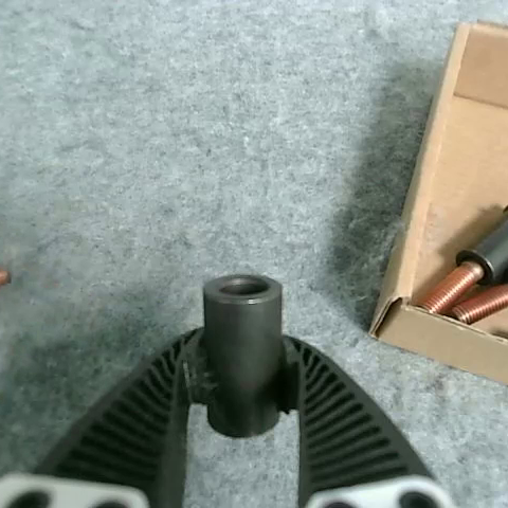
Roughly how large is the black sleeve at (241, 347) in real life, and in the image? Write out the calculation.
Actual size ≈ 3.9 cm
Opposite edges: (239, 274), (245, 437)
Size in the image = √((245 − 239)² + (437 − 274)²) = 163 px
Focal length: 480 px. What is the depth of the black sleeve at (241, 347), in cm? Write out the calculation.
Depth = focal length × actual size / size in the image = 480 × 3.9 / 163 = 11.5 cm
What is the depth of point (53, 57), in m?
0.253
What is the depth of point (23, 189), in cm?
21.0
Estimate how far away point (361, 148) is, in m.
0.230
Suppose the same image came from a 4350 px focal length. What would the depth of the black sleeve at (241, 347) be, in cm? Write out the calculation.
Depth = focal length × actual size / size in the image = 4350 × 3.9 / 163 = 104.1 cm
